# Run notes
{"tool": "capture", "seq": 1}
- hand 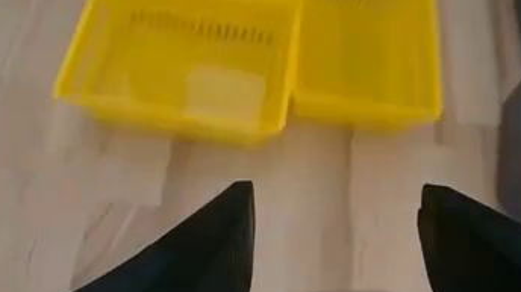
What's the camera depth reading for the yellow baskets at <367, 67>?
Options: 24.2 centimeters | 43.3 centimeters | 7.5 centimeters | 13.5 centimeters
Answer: 43.3 centimeters
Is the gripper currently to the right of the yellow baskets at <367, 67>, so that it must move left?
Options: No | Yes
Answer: No
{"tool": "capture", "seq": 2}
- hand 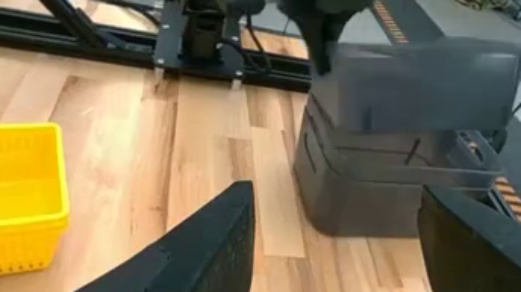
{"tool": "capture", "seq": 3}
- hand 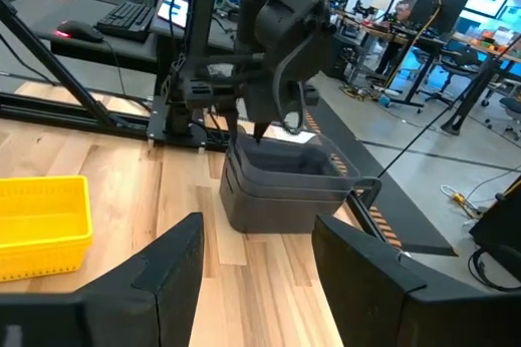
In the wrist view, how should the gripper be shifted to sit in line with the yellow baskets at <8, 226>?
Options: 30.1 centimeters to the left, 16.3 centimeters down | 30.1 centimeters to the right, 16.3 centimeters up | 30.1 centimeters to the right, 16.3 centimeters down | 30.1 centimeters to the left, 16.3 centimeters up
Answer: 30.1 centimeters to the left, 16.3 centimeters down
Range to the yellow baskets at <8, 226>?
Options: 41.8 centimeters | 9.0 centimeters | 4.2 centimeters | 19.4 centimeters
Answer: 41.8 centimeters
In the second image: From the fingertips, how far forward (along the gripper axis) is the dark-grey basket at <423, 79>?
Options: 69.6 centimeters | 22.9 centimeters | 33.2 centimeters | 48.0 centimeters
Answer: 33.2 centimeters
